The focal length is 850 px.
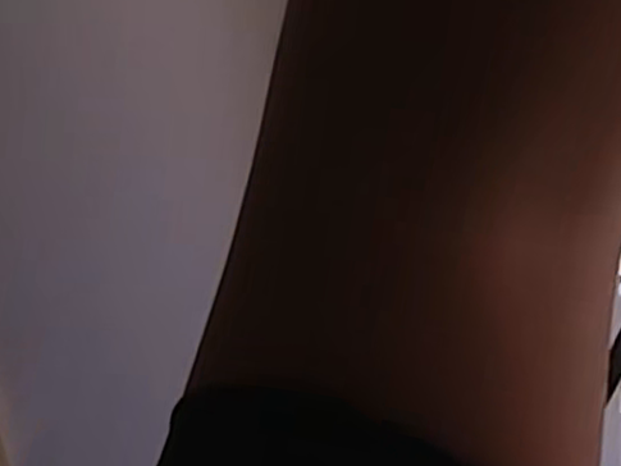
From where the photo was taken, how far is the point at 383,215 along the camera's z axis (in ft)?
0.490

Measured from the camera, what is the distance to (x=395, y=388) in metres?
0.147

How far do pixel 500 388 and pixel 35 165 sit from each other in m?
0.456

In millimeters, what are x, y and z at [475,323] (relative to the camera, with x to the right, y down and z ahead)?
(28, 15, 149)

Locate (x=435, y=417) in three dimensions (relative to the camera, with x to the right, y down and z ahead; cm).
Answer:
(2.1, 3.1, 14.7)

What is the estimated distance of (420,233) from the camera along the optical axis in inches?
5.86

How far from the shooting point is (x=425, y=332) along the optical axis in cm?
14.8

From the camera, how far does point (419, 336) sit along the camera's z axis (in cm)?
14.8

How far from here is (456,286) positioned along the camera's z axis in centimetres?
14.9

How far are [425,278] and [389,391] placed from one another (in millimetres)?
20

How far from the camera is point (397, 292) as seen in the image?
14.8 cm

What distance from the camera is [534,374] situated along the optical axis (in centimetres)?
15.1

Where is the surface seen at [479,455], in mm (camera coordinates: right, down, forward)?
(28, 37, 148)

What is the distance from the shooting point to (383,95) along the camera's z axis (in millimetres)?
149

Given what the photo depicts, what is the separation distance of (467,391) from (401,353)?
13mm

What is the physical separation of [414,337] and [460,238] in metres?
0.019
